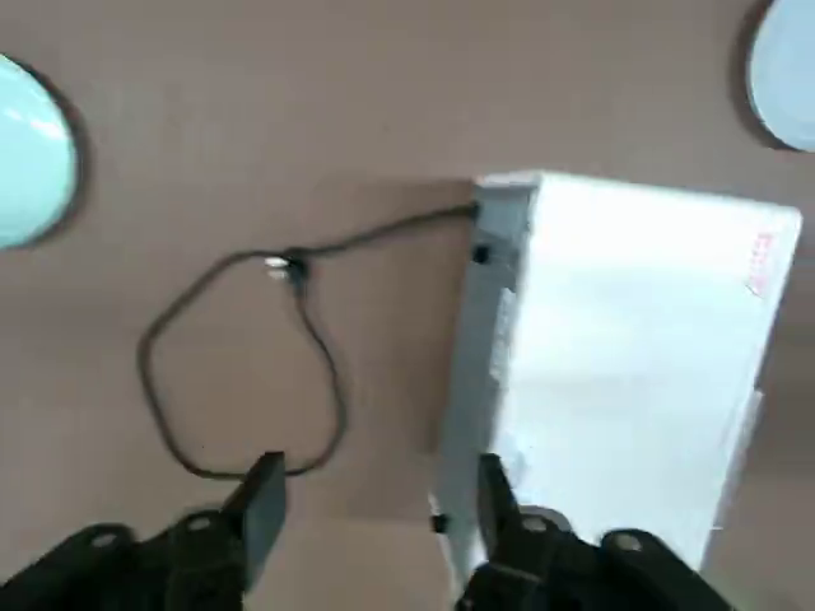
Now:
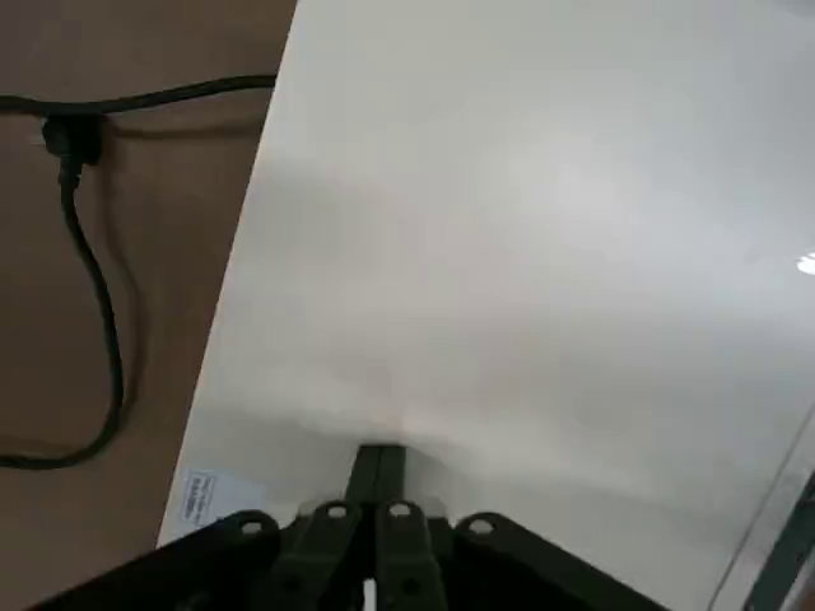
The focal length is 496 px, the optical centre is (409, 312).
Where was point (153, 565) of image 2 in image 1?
on the gripper
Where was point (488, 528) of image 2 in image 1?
on the gripper
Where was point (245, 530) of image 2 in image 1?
on the gripper
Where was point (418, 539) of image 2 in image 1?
on the gripper
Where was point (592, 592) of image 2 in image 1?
on the gripper
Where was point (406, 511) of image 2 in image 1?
on the gripper
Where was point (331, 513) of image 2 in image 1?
on the gripper
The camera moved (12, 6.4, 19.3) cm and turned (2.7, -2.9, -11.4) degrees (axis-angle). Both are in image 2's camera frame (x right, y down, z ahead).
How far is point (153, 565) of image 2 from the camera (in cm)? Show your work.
Same point in image 1: it moves with the camera, so can't triangulate
Estimated depth ≈ 9.0 cm
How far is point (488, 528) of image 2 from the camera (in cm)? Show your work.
Same point in image 1: it moves with the camera, so can't triangulate
Estimated depth ≈ 10.2 cm
